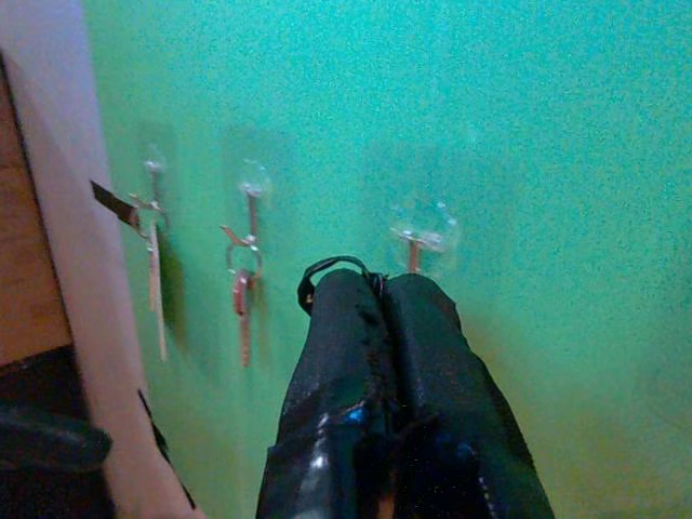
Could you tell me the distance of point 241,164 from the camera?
0.187 m

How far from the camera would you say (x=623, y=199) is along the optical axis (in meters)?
0.089

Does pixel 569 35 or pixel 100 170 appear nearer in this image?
pixel 569 35

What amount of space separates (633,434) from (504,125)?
7.7 cm

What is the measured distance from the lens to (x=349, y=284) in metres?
0.088

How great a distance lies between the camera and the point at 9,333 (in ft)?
1.905

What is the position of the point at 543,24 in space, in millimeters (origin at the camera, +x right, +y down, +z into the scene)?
(42, -49, 93)

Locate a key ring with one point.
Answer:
(325, 271)

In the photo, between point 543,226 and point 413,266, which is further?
point 413,266

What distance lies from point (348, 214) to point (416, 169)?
0.033 meters

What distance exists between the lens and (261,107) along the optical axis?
0.551 ft

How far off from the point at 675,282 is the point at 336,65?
10.6 cm

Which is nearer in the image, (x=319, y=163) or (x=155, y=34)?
(x=319, y=163)

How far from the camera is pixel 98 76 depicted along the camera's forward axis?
0.291 m

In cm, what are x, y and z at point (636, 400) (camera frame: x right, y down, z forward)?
(6.5, 3.3, 9.7)

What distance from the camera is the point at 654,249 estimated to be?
87mm

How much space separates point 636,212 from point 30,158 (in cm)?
64.3

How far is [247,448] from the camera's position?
25.9 cm
